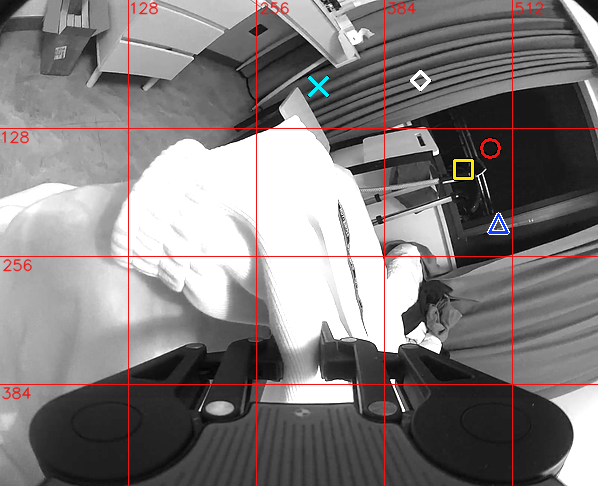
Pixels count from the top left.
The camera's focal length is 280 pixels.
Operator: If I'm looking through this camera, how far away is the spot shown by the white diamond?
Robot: Roughly 140 cm from the viewpoint.
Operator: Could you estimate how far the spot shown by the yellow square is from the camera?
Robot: Somewhere near 133 cm.
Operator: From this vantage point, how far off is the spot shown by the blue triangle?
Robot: 167 cm.
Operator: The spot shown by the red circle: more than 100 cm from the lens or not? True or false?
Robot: true
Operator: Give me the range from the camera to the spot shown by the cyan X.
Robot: The camera is 169 cm from the spot shown by the cyan X.
